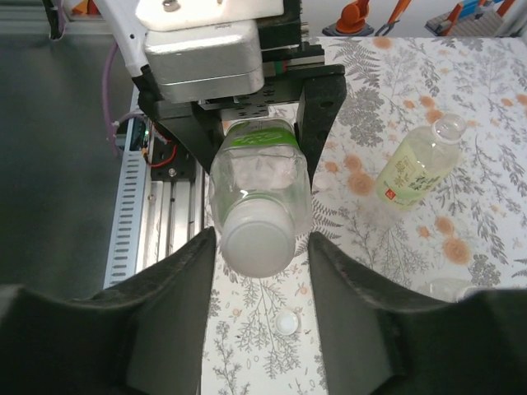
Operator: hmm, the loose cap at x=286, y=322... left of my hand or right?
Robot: right
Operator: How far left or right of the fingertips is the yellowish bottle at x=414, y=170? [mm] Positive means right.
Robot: 168
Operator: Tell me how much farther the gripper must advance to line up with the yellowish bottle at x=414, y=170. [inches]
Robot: 6.8
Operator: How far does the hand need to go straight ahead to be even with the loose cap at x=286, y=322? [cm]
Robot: 6.6
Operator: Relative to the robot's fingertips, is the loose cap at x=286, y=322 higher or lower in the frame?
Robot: lower
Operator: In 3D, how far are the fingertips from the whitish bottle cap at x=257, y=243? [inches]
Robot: 0.6
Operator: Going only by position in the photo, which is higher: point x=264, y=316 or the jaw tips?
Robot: the jaw tips
